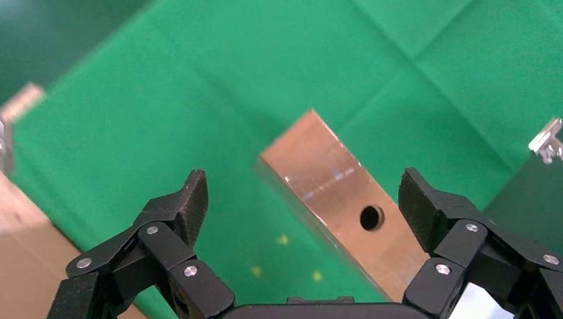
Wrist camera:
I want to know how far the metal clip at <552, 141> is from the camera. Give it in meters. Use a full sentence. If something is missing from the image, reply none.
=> Measured from the camera, the metal clip at <552, 141> is 0.521 m away.
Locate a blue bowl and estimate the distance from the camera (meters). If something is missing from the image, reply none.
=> none
